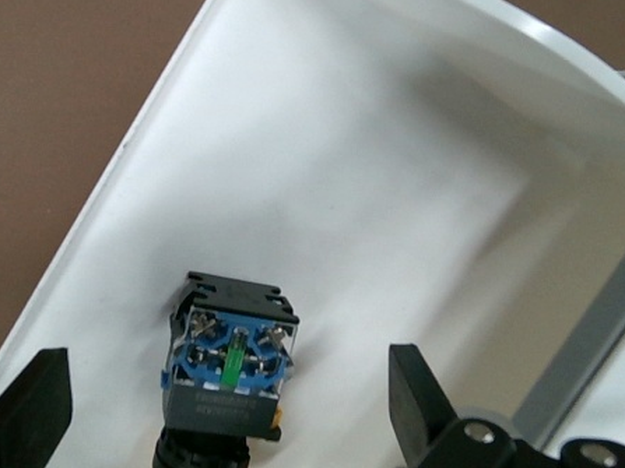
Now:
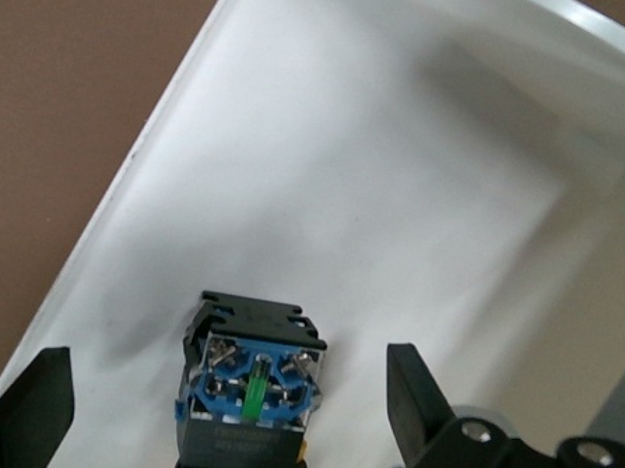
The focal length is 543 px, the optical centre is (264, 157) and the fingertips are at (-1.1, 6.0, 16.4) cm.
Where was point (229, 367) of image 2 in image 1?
[209, 338]
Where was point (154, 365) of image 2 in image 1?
[142, 337]
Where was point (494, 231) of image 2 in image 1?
[464, 220]
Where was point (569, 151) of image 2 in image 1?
[539, 151]
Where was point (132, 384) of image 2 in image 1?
[122, 354]
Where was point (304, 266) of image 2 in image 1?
[283, 251]
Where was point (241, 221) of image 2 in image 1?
[226, 208]
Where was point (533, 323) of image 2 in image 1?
[499, 308]
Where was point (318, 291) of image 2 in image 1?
[295, 273]
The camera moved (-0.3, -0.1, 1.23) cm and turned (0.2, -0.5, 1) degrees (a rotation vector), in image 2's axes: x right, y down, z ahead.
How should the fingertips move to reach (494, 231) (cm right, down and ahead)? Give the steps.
Match in image 1: (464, 220)
Lens distortion: small
Without the rotation = (464, 220) rotated by (-0.2, 0.5, -1) degrees = (471, 219)
Shift in x = 471 - 494 = -23 px
Pixels from centre = 471 - 264 = 207 px
Depth = (focal length * move right - pixels from centre * move ahead) / shift = (543 * (-0.3) - 207 * 1.23) / (-23) = (-162.9 - 254.61) / (-23) = -417.51 / (-23) = 18.2 cm
Right of the camera = (x - centre x) * depth / focal length = (494 - 264) * 18.2 / 543 = 7.7 cm
Down from the camera = (y - centre y) * depth / focal length = (231 - 157) * 18.2 / 543 = 2.5 cm
Offset = (right, down, depth) - fingertips = (7.7, 2.5, 18.2) - (-1.1, 6.0, 16.4) = (8.8, -3.5, 1.8) cm
Would closing now pinch that exact spot? no
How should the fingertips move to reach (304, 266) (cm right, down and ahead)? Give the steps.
Match in image 1: (283, 251)
Lens distortion: small, but the parallax is too slight for a reliable depth
Depth by eye ~ 17.5 cm
Right of the camera = (x - centre x) * depth / focal length = (304 - 264) * 17.5 / 543 = 1.3 cm
Down from the camera = (y - centre y) * depth / focal length = (266 - 157) * 17.5 / 543 = 3.5 cm
Offset = (right, down, depth) - fingertips = (1.3, 3.5, 17.5) - (-1.1, 6.0, 16.4) = (2.4, -2.5, 1.1) cm
Would closing now pinch that exact spot? no
